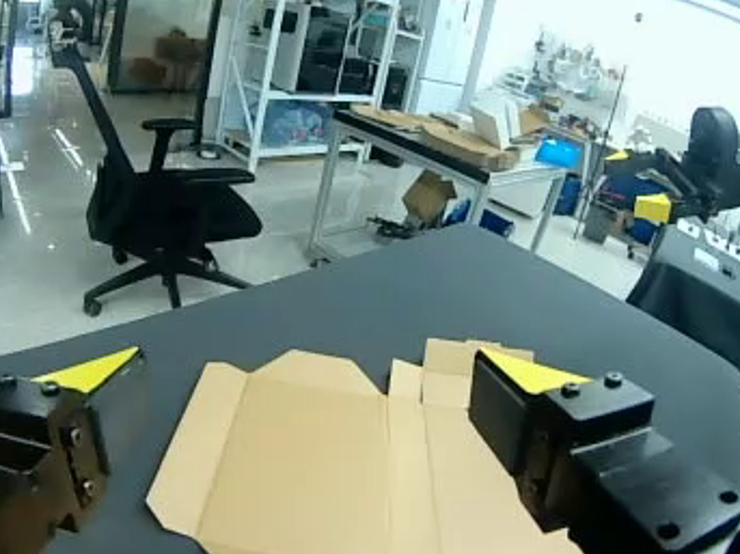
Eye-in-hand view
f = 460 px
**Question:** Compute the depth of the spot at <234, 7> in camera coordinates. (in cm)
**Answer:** 272.0 cm

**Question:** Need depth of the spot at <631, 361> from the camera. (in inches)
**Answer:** 24.1 in

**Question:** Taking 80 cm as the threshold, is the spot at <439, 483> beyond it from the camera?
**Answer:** no

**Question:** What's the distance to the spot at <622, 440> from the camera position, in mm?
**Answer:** 71 mm

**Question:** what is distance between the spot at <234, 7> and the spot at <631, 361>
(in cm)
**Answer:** 323.4 cm

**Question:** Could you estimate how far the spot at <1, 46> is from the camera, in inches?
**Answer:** 56.1 in

